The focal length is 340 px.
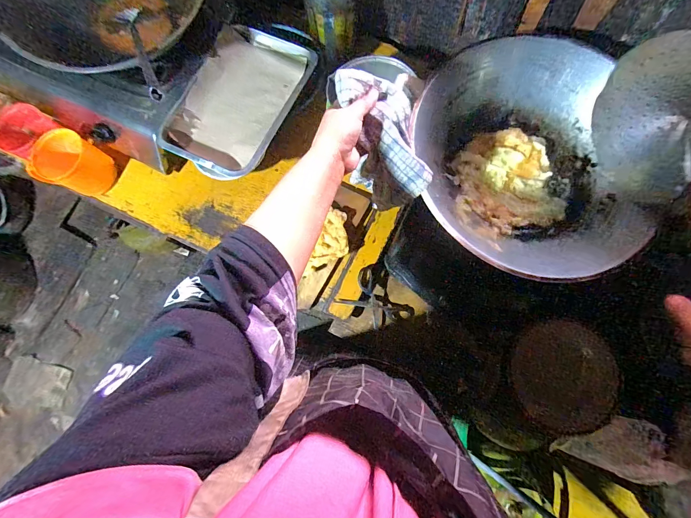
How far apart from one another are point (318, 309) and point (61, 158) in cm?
56.8

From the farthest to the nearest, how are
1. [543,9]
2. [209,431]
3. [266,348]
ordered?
1. [543,9]
2. [266,348]
3. [209,431]

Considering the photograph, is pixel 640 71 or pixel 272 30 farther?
pixel 272 30

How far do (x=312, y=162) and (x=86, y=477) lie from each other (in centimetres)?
31.9

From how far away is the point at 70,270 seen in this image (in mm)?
1350

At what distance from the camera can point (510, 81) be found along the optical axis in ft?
1.846

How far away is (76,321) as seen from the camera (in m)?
1.343

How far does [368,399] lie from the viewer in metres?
0.271

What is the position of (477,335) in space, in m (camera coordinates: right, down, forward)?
(0.267, 0.155, 0.682)

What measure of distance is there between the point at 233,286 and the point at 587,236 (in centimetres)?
52.8

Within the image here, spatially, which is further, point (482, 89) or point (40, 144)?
point (40, 144)

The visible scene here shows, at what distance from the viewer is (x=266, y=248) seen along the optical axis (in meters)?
0.339

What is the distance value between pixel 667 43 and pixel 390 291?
1.745ft

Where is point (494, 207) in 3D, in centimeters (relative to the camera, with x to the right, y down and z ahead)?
(25.1, -8.6, 56.6)

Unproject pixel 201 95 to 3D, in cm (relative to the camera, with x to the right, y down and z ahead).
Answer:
(-27.8, -31.6, 65.2)

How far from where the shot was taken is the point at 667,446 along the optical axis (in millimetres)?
498

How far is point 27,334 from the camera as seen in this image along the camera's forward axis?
1.356m

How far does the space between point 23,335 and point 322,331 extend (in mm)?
1425

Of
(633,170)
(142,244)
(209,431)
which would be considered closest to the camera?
(209,431)

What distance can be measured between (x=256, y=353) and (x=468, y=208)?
1.413 feet

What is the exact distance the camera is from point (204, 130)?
658 mm

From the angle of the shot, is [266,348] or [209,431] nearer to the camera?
[209,431]

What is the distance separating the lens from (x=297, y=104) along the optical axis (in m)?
0.647
